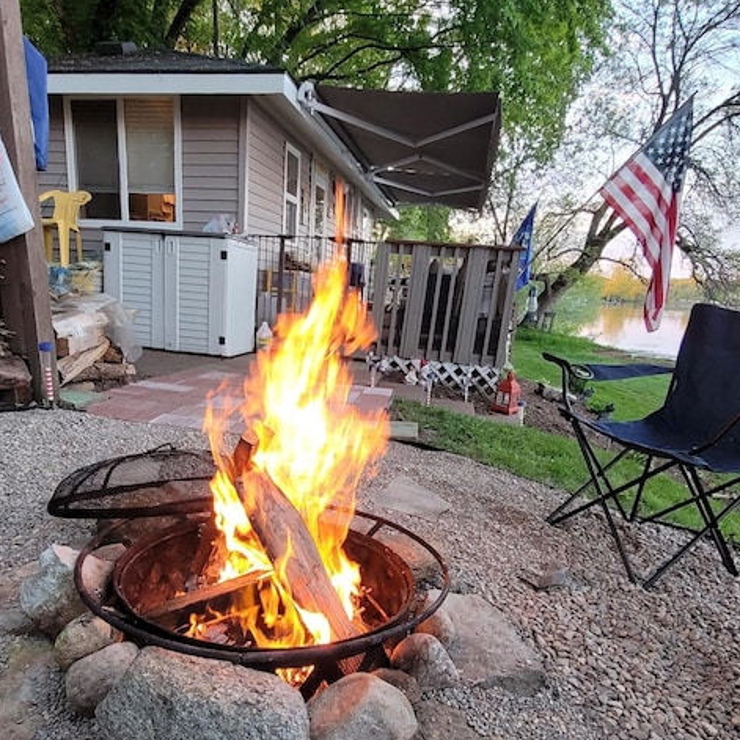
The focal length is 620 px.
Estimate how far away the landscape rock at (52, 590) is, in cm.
172.6
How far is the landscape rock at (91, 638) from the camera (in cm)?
157.2
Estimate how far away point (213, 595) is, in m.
1.685
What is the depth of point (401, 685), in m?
1.631
